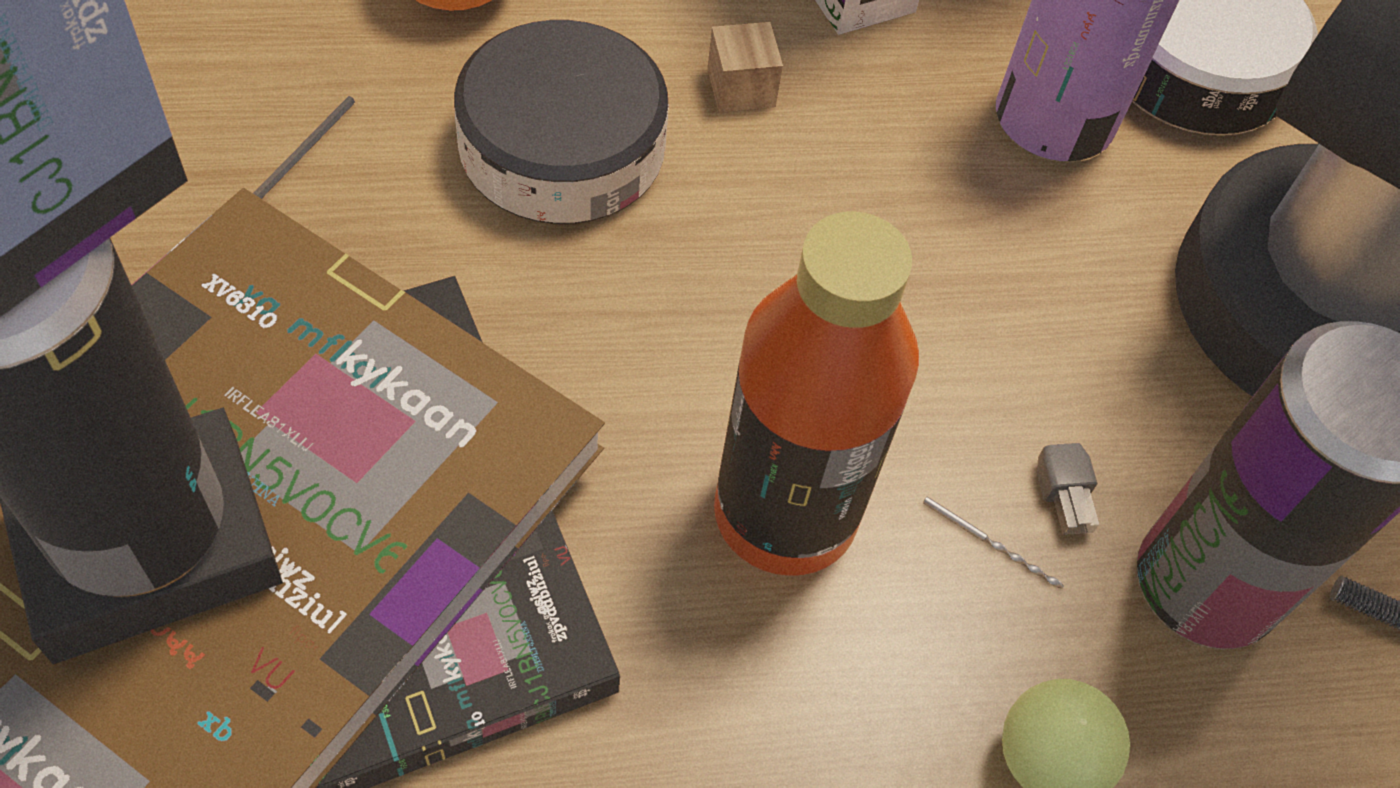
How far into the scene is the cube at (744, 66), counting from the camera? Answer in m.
0.605 metres

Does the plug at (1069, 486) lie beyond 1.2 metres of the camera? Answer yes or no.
No

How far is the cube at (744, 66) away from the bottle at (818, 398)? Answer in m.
0.231 metres

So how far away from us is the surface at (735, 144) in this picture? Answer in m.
0.616 metres

